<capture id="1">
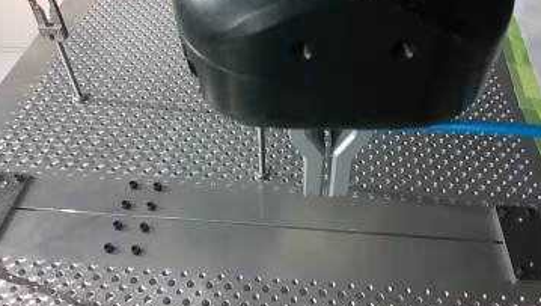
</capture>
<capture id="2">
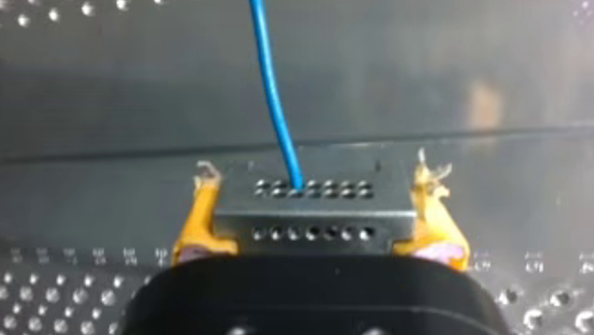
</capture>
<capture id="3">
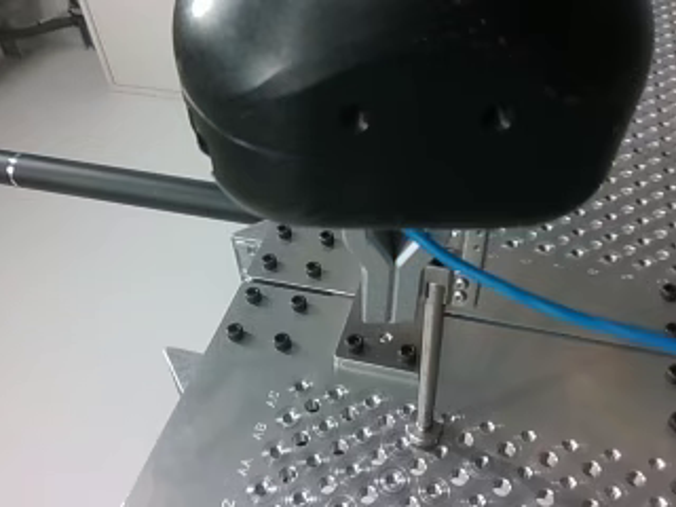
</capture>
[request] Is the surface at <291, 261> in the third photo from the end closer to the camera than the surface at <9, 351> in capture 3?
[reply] yes
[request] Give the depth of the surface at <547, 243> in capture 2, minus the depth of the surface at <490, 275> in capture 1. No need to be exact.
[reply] -256 mm
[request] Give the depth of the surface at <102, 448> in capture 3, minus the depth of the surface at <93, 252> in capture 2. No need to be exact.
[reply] 784 mm
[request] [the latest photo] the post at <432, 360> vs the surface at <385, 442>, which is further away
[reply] the surface at <385, 442>
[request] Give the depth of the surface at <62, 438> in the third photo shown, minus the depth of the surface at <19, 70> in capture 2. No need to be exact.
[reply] 827 mm
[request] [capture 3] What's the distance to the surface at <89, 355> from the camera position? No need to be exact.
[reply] 1235 mm
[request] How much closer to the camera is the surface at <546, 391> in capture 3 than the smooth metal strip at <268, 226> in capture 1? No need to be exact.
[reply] 202 mm
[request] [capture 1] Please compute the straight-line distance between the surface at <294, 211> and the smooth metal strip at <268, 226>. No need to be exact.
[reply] 37 mm
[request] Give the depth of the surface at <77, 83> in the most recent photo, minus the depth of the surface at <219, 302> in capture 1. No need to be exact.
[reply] 1435 mm
